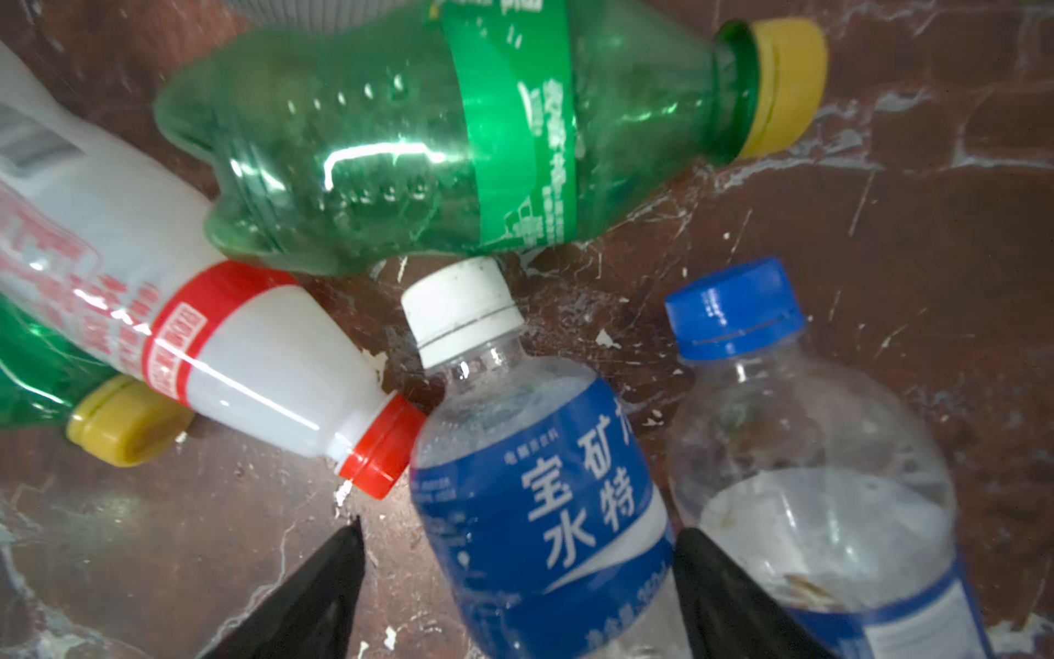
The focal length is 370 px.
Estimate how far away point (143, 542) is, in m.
0.157
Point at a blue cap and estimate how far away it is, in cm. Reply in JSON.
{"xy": [737, 310], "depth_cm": 9.0}
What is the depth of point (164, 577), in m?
0.157
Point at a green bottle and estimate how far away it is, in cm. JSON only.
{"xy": [474, 127], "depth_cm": 8.0}
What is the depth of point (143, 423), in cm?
12.7
